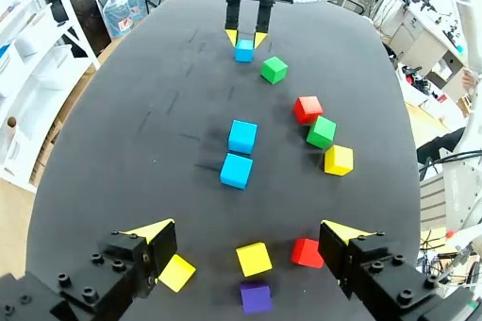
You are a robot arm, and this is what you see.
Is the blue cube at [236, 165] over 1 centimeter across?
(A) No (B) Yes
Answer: B
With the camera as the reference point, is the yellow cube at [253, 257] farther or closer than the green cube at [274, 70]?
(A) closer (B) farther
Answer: A
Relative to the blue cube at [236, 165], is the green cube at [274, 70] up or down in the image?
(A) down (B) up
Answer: B
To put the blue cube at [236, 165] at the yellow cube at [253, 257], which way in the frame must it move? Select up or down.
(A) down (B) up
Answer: A
